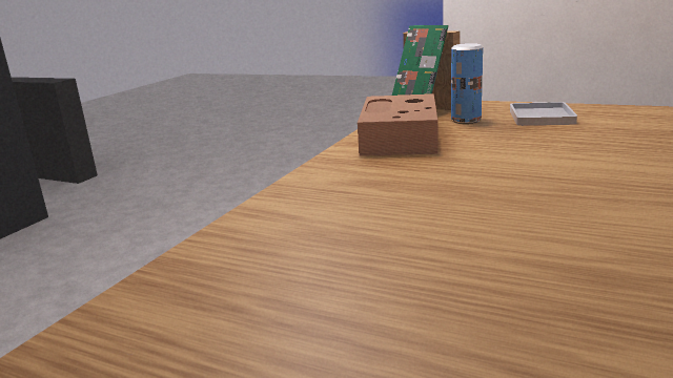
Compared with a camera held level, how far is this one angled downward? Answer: 21 degrees
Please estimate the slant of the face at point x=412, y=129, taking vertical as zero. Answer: 0 degrees
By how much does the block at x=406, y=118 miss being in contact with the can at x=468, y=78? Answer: 31 mm
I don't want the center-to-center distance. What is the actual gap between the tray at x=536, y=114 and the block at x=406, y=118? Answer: 140 mm
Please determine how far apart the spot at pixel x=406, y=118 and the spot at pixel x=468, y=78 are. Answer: 185 mm
